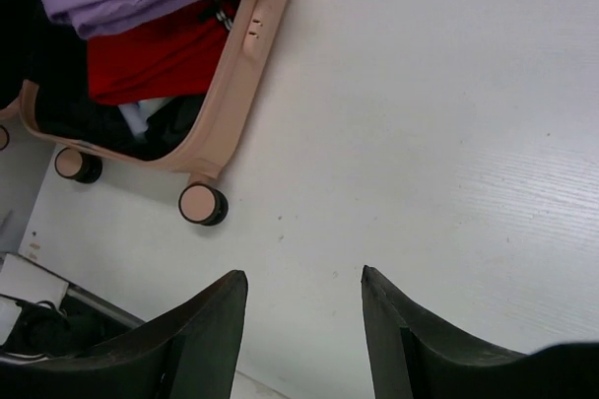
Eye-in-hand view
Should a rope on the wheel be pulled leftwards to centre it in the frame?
No.
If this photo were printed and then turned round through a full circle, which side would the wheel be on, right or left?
Left.
